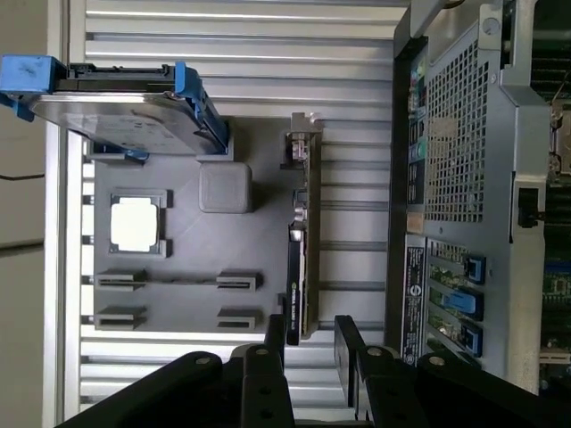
[request] please estimate depth for the dark grey holder tray @ column 193, row 250
Give it in cm. Digits only.
[reply] 33.7
[request] I wonder if the gpu @ column 300, row 253 is further away from the camera than the spot at pixel column 218, row 94. (Y/N)
[reply] N
[request] Need the camera-distance difference: the spot at pixel column 37, row 286 minus the processor chip @ column 136, row 223. Give it in cm. Digits only.
[reply] 87.3
[request] Hey, which is nearer the camera, the spot at pixel column 465, row 244 or the spot at pixel column 414, row 51?
[reply] spot at pixel column 465, row 244
